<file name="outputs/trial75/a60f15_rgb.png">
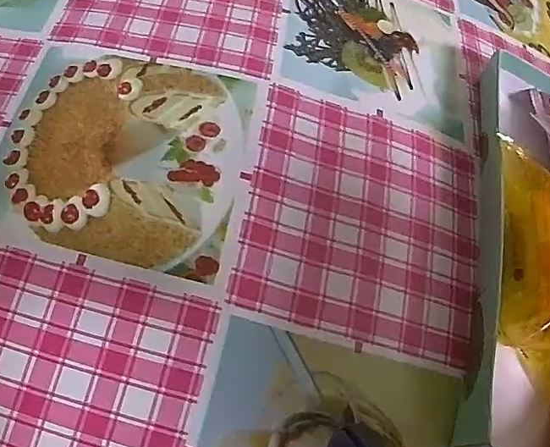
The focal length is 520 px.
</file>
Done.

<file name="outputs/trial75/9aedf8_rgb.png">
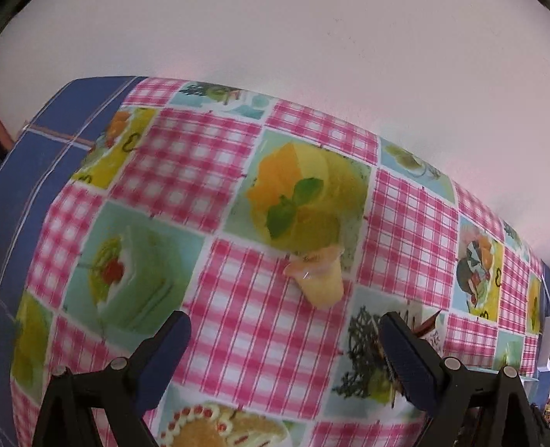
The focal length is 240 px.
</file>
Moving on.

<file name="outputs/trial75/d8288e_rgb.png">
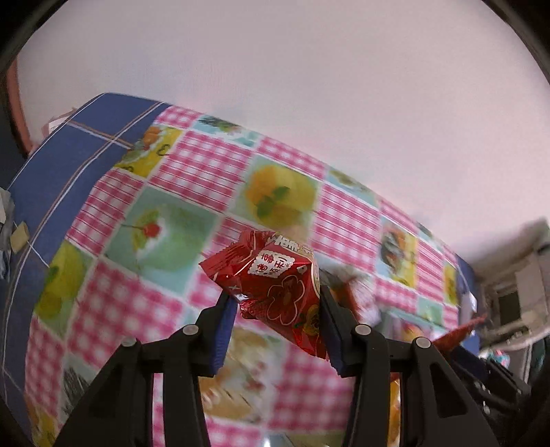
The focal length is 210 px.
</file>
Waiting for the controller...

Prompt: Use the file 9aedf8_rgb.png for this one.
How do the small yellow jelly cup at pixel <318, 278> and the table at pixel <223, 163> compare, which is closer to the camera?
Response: The small yellow jelly cup is closer.

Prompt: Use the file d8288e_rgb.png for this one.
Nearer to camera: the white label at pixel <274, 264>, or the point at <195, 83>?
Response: Looks like the white label at pixel <274, 264>.

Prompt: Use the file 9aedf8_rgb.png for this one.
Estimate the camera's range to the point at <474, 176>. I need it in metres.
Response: Its depth is about 0.22 meters.

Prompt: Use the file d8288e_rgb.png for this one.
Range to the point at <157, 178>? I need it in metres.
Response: The depth is 0.26 meters.

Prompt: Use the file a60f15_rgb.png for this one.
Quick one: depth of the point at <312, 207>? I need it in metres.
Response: Looks like 0.24 meters.

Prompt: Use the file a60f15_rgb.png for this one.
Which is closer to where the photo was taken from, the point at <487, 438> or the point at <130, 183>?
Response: The point at <487, 438> is closer to the camera.

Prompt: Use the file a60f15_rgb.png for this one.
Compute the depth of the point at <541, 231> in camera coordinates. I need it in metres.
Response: The camera is 0.22 meters from the point at <541, 231>.

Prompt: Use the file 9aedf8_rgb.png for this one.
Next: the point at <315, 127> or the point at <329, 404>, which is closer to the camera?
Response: The point at <329, 404> is closer to the camera.

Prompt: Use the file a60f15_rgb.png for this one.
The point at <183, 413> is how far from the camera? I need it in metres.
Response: Around 0.19 meters.

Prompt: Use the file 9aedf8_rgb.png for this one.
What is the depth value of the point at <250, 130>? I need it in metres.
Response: Somewhere near 0.23 meters.

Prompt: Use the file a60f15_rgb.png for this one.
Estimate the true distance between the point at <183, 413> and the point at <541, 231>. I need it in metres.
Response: ~0.18 meters

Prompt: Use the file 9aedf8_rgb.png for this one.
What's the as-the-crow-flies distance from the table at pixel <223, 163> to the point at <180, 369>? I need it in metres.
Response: I get 0.18 meters.

